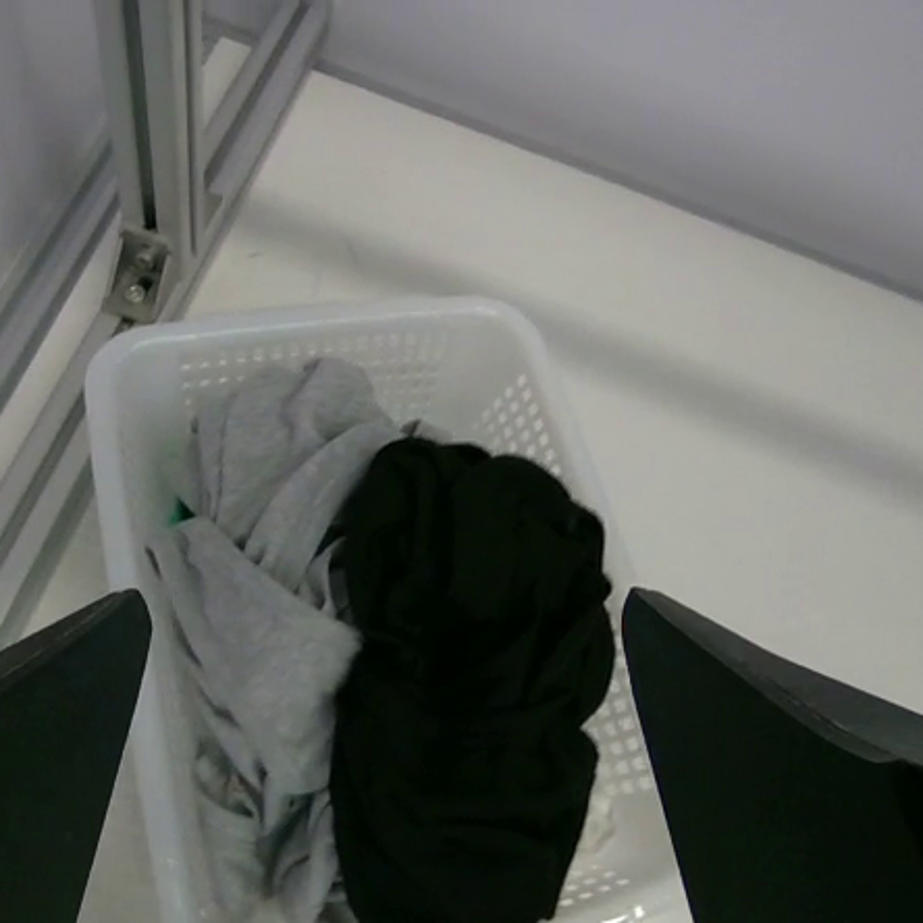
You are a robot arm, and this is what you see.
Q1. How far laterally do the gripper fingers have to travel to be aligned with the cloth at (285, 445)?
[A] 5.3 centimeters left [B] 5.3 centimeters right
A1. A

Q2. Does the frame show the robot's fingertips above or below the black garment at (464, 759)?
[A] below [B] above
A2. B

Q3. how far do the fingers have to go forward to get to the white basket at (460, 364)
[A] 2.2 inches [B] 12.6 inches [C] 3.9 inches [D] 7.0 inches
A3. B

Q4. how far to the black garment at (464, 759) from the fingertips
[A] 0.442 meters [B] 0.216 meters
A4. B

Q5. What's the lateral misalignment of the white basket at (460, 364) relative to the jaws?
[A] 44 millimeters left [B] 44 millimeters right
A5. B

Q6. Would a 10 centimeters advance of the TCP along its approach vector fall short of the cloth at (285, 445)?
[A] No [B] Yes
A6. B

